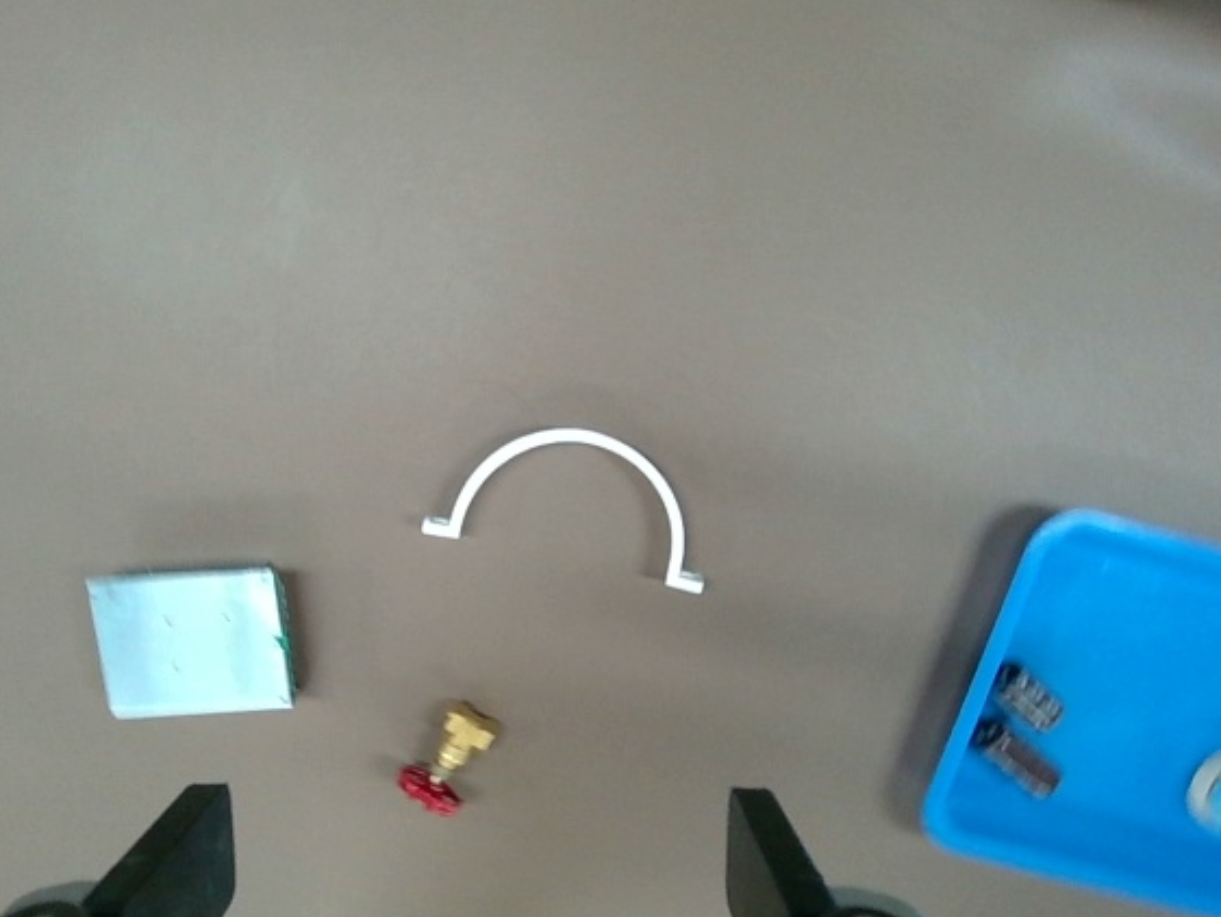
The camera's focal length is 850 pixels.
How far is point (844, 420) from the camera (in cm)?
58.5
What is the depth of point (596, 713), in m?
0.63
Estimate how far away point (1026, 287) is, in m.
0.57
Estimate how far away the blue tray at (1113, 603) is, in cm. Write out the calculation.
Actual size ≈ 26.7 cm
Edges: (1067, 879), (1158, 530)
Size in pixels = √((1158 - 1067)² + (879 - 530)²) = 361 px
Distance from the camera = focal length × actual size / size in pixels = 850 × 26.7 / 361 = 62.9 cm
